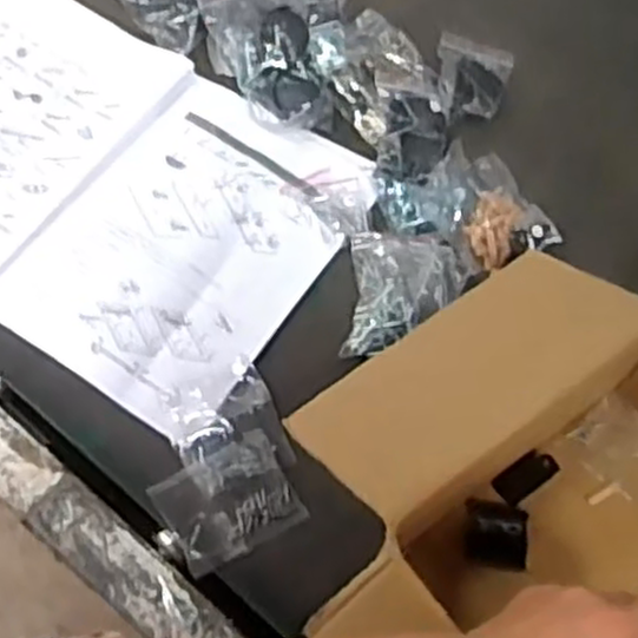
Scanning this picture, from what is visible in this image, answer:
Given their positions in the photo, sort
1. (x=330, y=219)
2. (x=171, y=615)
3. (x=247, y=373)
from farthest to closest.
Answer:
(x=330, y=219)
(x=247, y=373)
(x=171, y=615)

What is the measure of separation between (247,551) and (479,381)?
0.203 m

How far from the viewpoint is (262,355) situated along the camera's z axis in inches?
27.14

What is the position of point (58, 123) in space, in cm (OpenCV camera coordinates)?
(-22.5, -16.8, 78.0)

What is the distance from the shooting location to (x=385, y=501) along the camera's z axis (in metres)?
0.530

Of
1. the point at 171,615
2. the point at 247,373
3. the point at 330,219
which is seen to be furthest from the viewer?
the point at 330,219

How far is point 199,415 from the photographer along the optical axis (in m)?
0.663

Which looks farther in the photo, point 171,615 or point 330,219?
point 330,219

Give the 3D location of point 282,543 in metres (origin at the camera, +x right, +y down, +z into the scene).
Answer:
(-0.026, 0.162, 0.633)

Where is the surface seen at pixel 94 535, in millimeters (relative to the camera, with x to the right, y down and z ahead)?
(-161, 156, 630)

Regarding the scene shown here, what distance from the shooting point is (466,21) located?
852 mm

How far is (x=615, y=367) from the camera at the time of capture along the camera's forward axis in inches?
23.49

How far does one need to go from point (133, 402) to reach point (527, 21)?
0.504 metres

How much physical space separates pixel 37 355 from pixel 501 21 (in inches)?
20.32

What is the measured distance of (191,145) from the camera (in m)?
0.776

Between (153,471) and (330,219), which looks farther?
(330,219)

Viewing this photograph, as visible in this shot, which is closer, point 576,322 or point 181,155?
point 576,322

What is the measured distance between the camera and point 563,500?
644 mm

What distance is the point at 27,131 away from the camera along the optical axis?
0.775 m

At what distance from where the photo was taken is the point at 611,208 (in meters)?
0.803

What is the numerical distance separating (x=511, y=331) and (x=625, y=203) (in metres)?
0.244

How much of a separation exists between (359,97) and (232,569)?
42.6 cm

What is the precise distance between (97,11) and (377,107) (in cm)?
27.2
